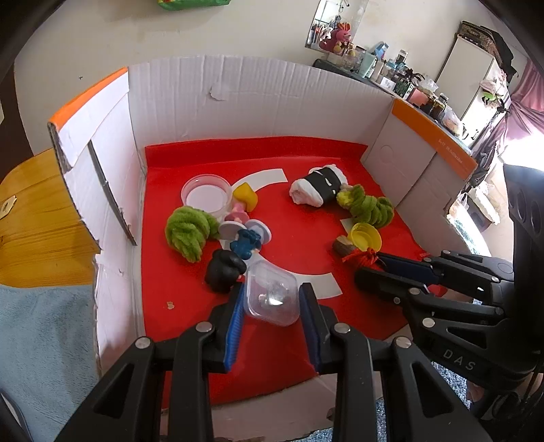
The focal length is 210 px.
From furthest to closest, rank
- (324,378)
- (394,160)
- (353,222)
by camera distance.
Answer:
(394,160) → (353,222) → (324,378)

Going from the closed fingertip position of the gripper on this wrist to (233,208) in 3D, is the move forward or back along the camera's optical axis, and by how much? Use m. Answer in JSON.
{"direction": "forward", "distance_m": 0.019}

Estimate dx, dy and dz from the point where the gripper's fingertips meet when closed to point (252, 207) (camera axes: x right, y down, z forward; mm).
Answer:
(-16, -57, 31)

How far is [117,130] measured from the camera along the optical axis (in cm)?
9.8

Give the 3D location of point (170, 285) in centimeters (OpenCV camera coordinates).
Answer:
(-6.6, 3.2, 12.1)

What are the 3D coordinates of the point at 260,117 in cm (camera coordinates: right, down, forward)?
(-1.2, -11.2, 17.4)

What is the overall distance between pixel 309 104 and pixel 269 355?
0.215 meters

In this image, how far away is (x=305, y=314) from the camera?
9.9 cm

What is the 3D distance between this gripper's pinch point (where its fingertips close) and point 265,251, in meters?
0.032

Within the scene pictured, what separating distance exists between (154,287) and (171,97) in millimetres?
147

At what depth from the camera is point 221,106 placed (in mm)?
153

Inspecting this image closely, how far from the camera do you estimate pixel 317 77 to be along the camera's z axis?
15.2 cm

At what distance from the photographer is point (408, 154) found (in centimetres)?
18.7

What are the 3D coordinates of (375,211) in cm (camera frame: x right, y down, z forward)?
(8.9, -2.1, 16.5)

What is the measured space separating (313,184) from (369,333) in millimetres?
129

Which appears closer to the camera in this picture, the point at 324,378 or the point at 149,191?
the point at 324,378

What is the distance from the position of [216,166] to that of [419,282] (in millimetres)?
197

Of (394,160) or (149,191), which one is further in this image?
(394,160)

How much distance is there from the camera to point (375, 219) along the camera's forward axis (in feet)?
0.547

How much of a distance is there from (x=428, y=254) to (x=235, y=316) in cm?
20.4

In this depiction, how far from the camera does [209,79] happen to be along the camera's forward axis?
12.9 cm

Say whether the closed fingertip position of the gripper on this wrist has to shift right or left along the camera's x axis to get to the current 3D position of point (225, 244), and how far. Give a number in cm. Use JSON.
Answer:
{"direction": "left", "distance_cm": 3.3}

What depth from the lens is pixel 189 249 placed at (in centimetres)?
12.2

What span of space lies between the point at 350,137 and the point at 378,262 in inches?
6.23

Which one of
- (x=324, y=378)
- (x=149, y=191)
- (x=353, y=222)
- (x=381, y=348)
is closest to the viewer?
(x=381, y=348)

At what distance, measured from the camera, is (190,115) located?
149mm
